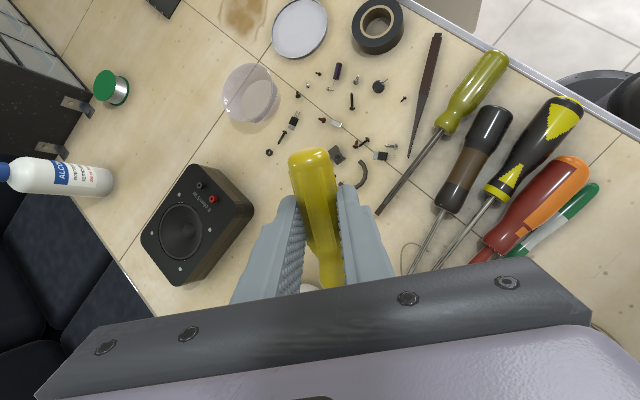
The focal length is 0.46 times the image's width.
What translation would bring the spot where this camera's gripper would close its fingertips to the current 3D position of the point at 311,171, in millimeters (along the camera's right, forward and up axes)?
(-5, -29, 20)

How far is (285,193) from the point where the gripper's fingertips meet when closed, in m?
0.236

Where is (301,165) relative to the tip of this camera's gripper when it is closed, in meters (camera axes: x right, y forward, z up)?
(-0.010, -0.029, 0.023)

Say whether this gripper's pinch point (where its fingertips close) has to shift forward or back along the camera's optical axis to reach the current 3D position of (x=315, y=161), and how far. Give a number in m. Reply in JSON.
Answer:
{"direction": "back", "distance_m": 0.030}

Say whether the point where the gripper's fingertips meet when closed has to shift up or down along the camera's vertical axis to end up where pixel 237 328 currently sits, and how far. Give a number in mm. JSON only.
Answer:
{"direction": "down", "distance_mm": 24}

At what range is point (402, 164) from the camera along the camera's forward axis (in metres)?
0.364

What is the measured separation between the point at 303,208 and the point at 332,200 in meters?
0.017

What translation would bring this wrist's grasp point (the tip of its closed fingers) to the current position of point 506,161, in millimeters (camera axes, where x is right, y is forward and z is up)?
(188, 122, 44)

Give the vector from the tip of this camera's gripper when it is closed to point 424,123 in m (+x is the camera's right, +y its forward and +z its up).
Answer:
(0.122, 0.173, 0.095)

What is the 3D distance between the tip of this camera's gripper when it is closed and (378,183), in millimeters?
202

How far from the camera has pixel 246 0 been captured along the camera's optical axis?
45.8cm

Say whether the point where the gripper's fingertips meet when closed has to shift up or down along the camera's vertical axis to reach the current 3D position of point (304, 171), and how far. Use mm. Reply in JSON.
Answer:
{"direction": "up", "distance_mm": 20}

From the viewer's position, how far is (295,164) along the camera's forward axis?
158mm

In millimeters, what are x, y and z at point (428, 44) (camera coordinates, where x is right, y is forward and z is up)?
(129, 362, 185)

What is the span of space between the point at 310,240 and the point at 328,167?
0.044 meters

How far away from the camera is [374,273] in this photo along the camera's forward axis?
0.307 feet

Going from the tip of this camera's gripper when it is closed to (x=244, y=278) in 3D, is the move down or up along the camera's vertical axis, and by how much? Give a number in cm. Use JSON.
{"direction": "down", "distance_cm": 2.3}

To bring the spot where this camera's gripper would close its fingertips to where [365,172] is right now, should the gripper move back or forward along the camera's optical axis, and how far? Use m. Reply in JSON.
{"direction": "forward", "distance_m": 0.188}

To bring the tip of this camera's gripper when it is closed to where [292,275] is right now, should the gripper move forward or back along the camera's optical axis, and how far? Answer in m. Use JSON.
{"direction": "back", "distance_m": 0.061}

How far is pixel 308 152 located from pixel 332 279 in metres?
0.077
